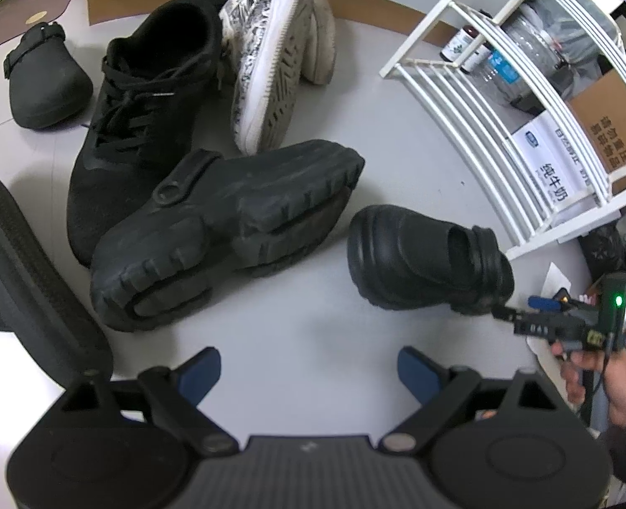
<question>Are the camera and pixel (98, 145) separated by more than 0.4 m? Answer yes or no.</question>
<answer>No</answer>
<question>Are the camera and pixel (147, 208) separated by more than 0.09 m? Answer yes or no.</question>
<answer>Yes</answer>
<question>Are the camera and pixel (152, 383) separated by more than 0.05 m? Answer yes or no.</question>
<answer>Yes</answer>
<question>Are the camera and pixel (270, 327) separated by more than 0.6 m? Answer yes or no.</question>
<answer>No</answer>
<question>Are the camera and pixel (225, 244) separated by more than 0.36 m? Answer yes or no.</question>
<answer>No</answer>
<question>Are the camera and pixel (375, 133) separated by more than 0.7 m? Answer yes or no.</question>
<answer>No</answer>
